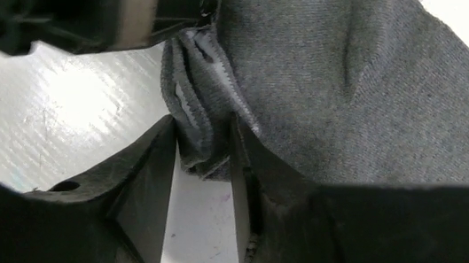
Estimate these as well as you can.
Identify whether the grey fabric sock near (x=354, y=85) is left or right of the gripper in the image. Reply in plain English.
The lateral correction needed for the grey fabric sock near (x=354, y=85) is to the right.
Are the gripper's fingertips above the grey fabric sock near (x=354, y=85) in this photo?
No.
